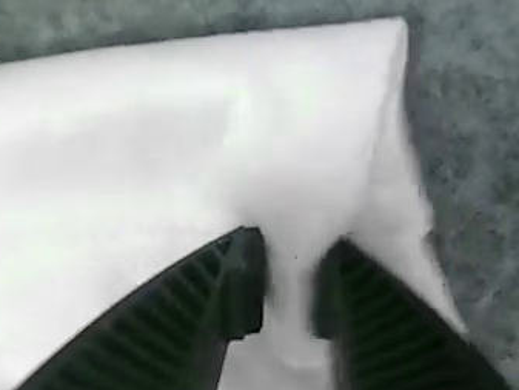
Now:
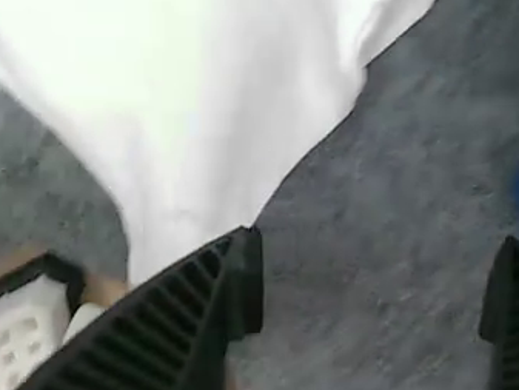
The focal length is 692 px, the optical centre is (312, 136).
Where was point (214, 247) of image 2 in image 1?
on the gripper
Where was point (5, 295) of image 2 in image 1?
out of view
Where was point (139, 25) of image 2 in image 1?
out of view
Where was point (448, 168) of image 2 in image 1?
out of view
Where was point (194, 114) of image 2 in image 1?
out of view
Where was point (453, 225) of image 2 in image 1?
out of view
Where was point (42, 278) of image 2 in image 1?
out of view
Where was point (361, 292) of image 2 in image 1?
out of view
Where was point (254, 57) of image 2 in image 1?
out of view
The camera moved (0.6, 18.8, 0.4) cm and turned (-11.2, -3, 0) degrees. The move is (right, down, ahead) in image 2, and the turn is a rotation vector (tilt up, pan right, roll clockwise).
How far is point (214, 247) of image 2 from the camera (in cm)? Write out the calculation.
Match in image 1: it moves with the camera, so can't triangulate
Estimated depth ≈ 12.6 cm
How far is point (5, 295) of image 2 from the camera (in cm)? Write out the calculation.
Match in image 1: out of view, so can't triangulate
Estimated depth ≈ 23.8 cm
